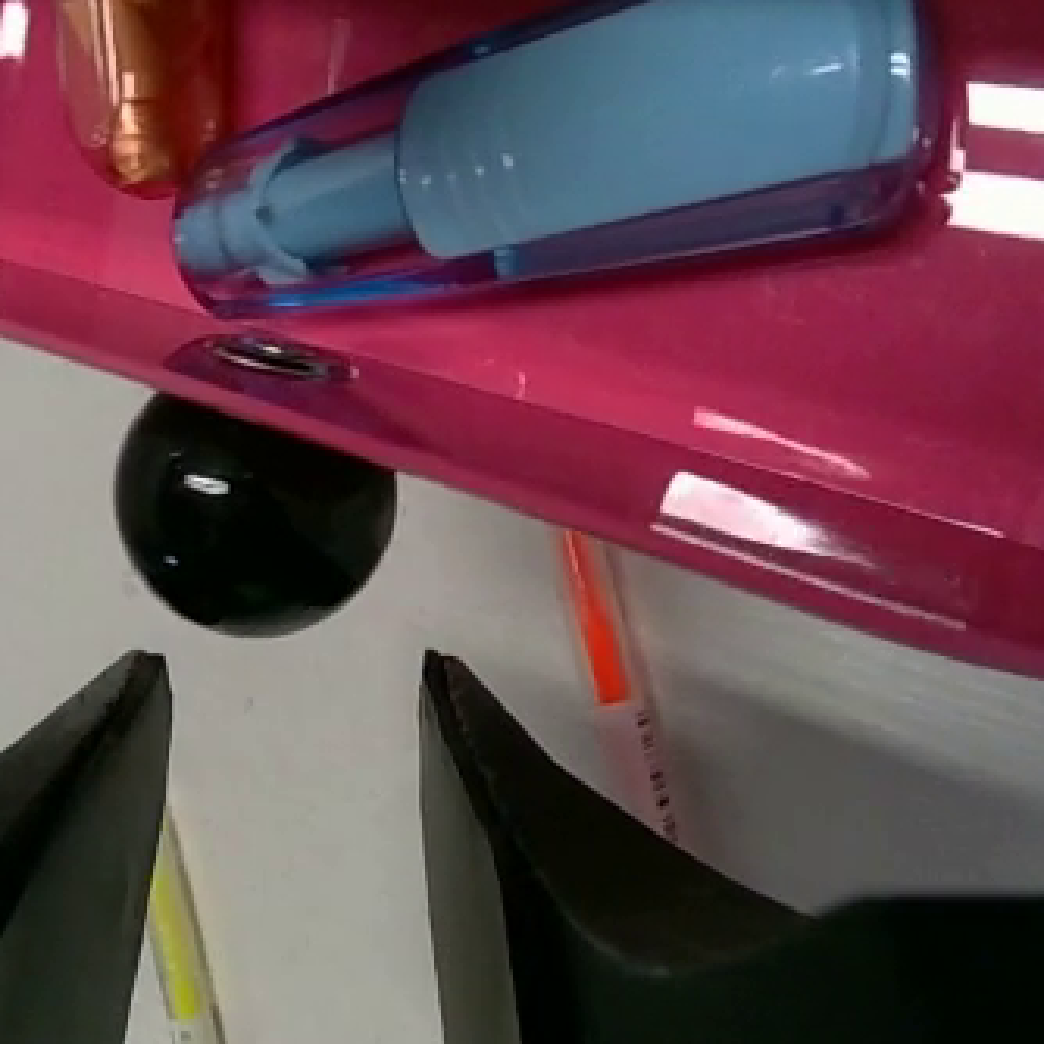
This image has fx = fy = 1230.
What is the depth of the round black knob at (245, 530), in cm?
13.3
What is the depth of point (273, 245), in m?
0.139
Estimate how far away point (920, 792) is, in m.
0.184
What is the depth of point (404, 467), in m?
0.095
